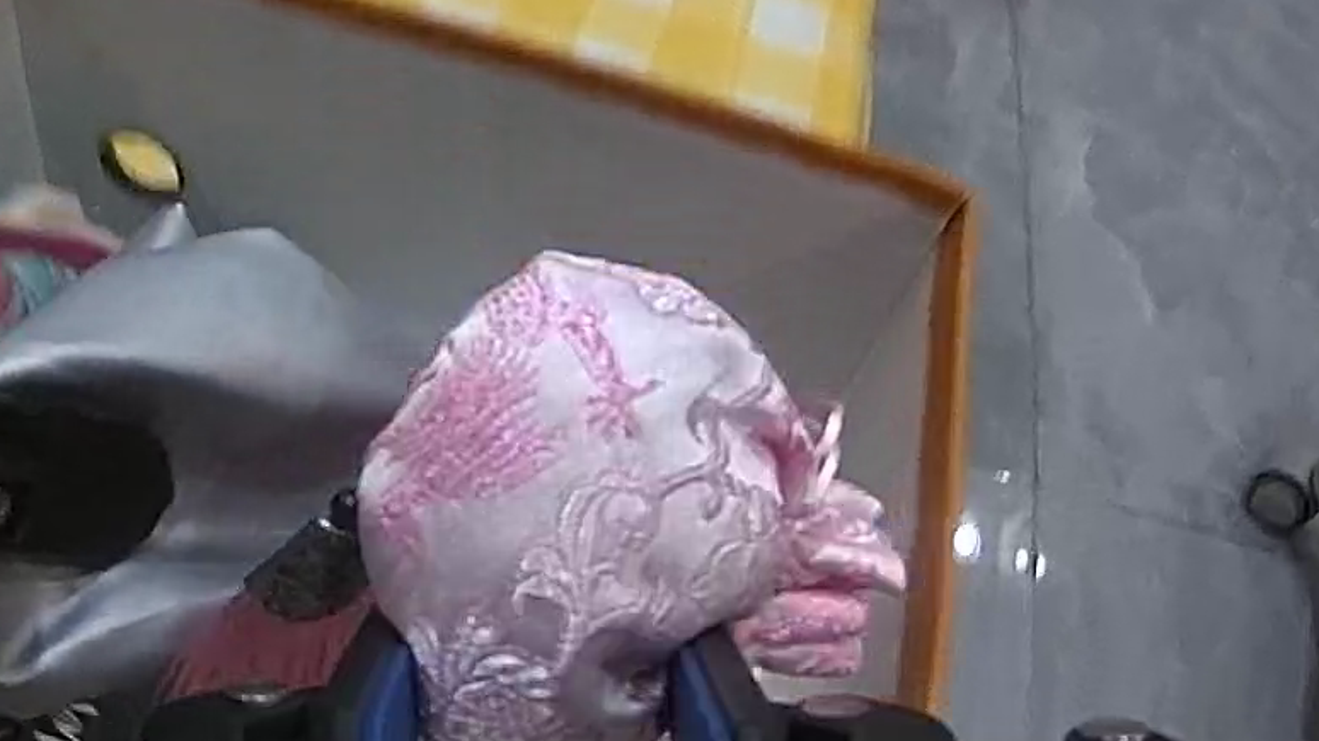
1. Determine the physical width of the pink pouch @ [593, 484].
Close to 5.6 centimeters.
